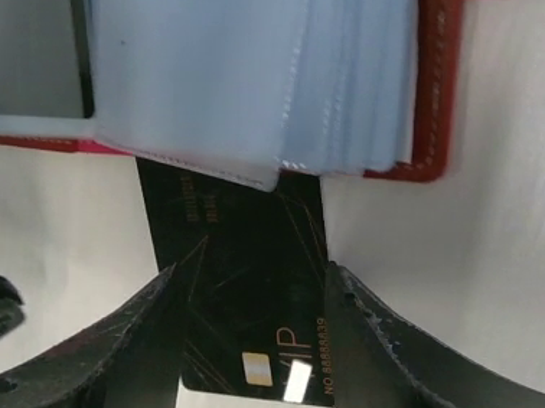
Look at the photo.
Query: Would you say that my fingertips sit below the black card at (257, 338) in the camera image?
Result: No
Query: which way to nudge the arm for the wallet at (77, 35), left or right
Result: Left
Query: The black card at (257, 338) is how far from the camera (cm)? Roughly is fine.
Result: 17cm
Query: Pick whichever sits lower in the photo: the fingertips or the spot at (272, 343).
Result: The spot at (272, 343)
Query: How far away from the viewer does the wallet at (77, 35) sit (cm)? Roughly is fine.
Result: 14cm
